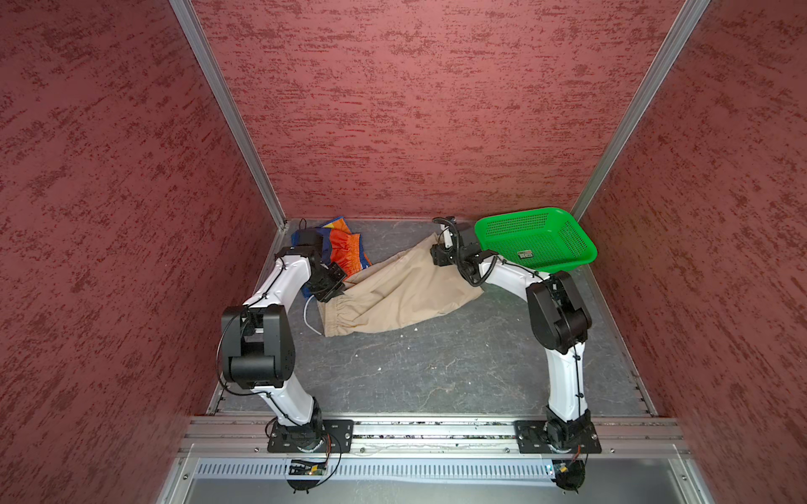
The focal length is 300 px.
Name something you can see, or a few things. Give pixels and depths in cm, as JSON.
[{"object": "aluminium front rail", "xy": [665, 436], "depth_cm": 77.6}, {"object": "white perforated vent strip", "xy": [375, 471], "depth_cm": 71.3}]
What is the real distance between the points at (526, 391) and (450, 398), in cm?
21.1
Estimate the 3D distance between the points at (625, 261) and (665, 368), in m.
0.321
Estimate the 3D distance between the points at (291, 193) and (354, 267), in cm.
41.5
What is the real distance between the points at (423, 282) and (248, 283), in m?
0.596
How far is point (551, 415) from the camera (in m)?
0.684
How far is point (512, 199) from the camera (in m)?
1.185
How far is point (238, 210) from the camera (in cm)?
98.1
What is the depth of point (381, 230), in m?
1.214
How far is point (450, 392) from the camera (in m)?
0.828
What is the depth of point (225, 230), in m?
0.915
